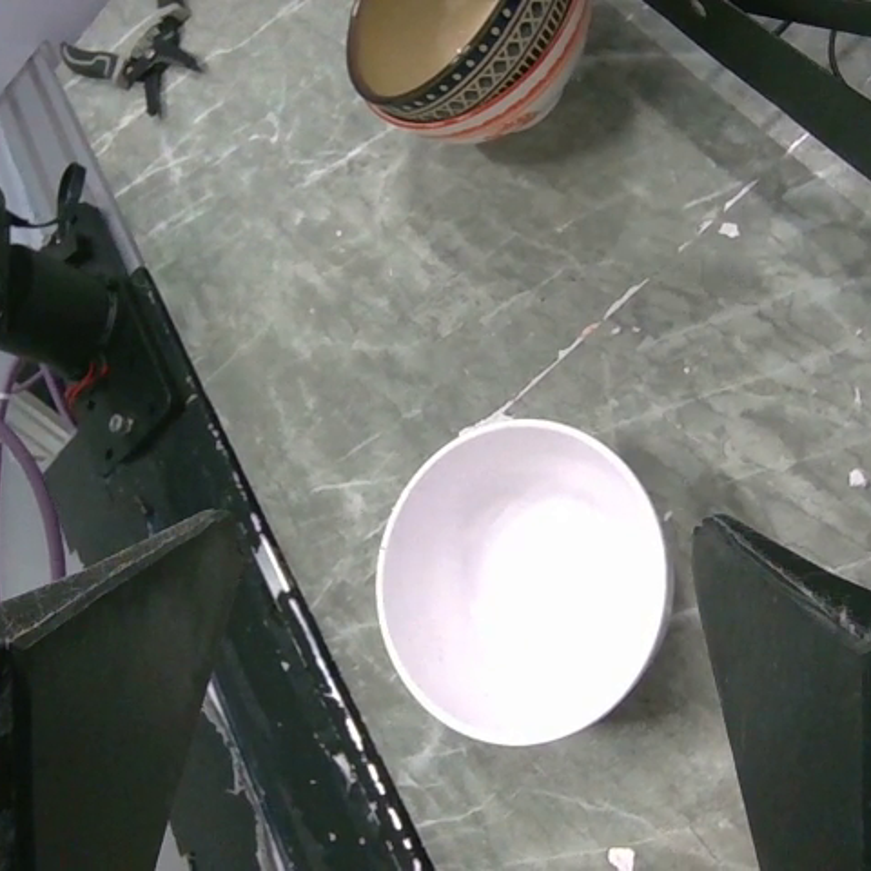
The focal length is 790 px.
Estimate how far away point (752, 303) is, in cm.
30.7
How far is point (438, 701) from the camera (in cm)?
27.4
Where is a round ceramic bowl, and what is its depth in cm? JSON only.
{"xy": [521, 581], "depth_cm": 32.0}
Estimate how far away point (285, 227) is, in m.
0.45
